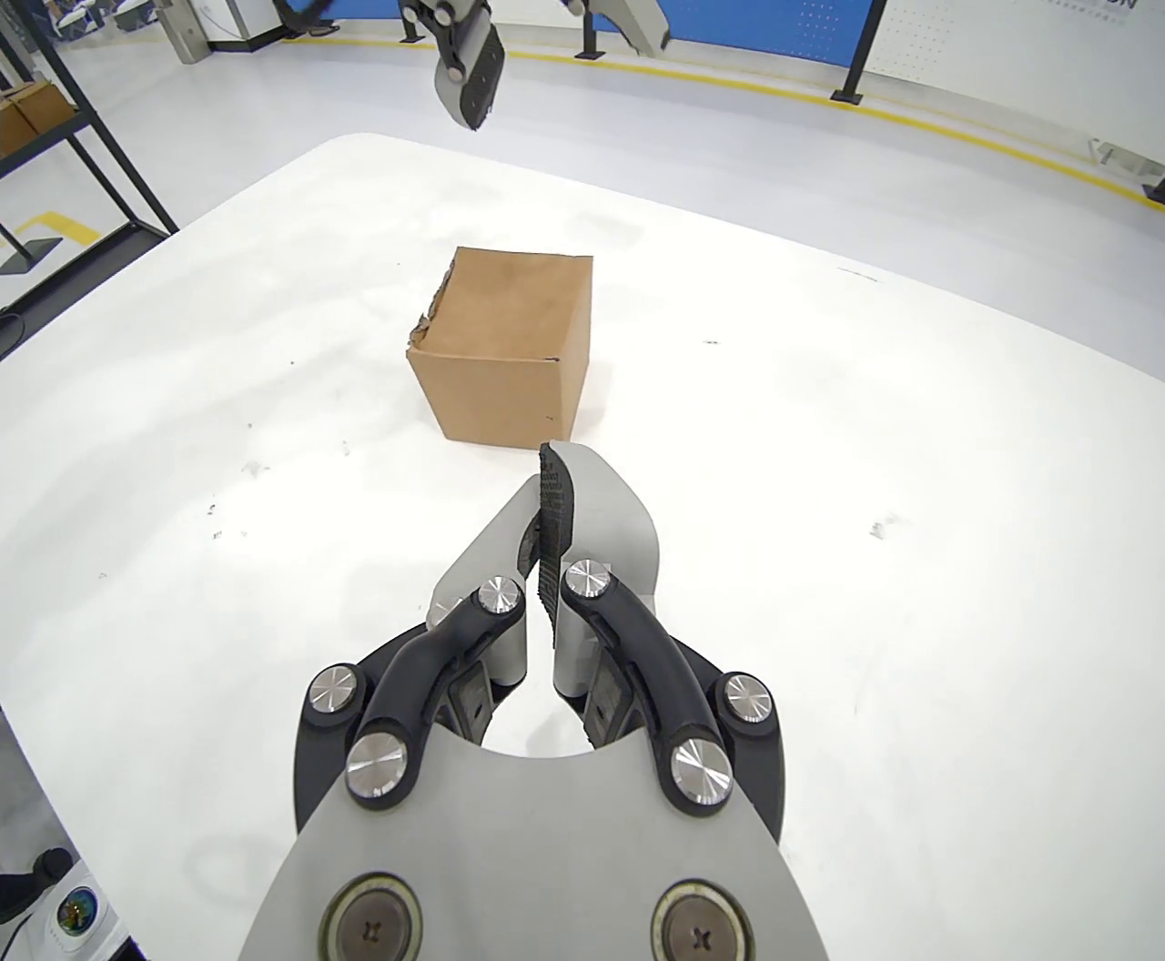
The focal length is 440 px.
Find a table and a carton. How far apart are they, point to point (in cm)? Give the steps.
Table: pixel (819, 455), depth ≈ 26.2 cm
Carton: pixel (504, 362), depth ≈ 21.7 cm
Gap across the image ≈ 19.3 cm
Depth gap = 26.2 - 21.7 = 4.5 cm
Total distance = sqrt(gap across the image^2 + depth gap^2) = sqrt(19.3^2 + 4.5^2) = 19.8 cm
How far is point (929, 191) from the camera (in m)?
1.570
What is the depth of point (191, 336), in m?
0.363
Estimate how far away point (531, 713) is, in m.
0.204
